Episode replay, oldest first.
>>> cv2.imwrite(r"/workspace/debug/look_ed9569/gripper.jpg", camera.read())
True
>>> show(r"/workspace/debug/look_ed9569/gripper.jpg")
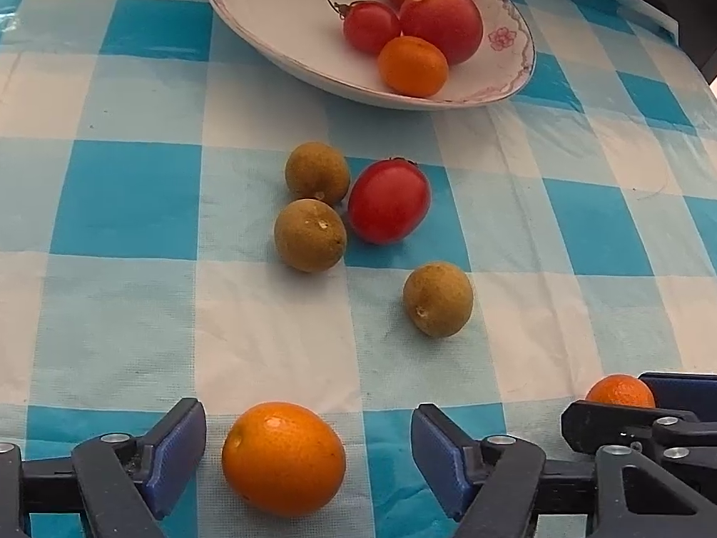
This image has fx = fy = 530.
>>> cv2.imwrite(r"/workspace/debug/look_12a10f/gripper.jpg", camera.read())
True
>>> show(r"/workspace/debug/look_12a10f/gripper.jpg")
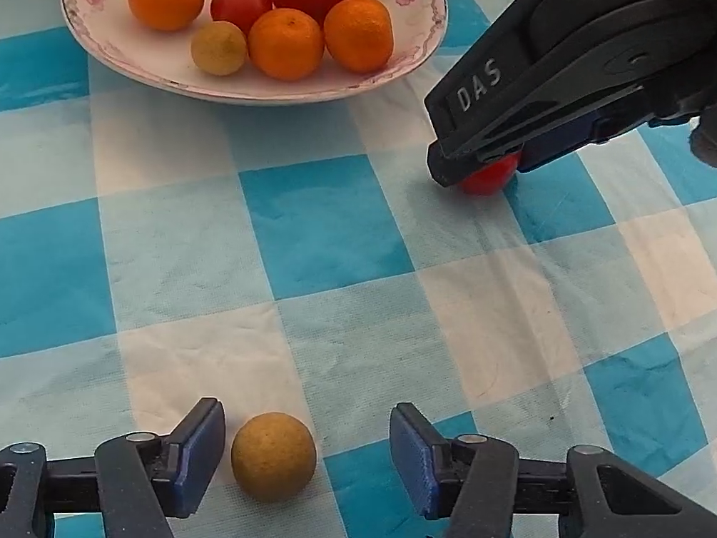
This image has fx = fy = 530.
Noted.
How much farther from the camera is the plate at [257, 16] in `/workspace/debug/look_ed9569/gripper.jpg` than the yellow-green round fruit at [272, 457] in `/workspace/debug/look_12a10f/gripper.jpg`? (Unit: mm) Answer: 105 millimeters.
